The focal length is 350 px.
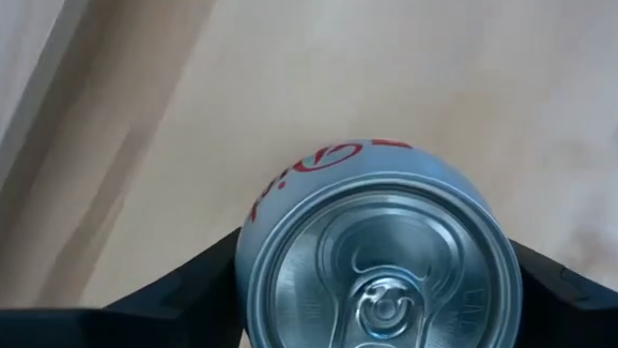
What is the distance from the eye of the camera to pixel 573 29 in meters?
0.194

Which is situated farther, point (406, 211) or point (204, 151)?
point (204, 151)

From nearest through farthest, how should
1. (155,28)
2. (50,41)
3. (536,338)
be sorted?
1. (536,338)
2. (50,41)
3. (155,28)

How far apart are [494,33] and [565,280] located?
0.168 m

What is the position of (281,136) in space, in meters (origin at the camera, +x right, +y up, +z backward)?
(-0.015, 0.020, -0.191)

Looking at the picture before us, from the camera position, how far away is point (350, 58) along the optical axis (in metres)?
0.191

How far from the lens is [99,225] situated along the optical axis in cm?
19.0

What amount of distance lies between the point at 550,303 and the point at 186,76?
0.604 feet

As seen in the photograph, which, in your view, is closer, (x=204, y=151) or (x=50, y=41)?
(x=50, y=41)

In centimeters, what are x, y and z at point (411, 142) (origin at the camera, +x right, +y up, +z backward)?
(5.7, 1.7, -19.4)

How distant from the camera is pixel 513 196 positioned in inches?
7.76

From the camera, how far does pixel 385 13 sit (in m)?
0.190

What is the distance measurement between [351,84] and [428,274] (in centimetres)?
14.3

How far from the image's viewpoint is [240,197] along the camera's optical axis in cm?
19.2

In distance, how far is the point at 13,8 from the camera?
0.143 metres

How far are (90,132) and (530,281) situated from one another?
20.6cm

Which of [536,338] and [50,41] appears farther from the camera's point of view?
[50,41]

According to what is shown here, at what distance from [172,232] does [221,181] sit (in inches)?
1.56

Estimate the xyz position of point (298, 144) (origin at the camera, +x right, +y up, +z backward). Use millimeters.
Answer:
(-5, 16, -192)

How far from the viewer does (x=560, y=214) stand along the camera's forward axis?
0.652ft

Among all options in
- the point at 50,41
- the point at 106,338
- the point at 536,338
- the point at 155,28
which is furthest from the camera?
the point at 155,28

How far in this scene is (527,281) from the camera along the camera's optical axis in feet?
0.225

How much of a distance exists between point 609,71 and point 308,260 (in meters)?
0.229
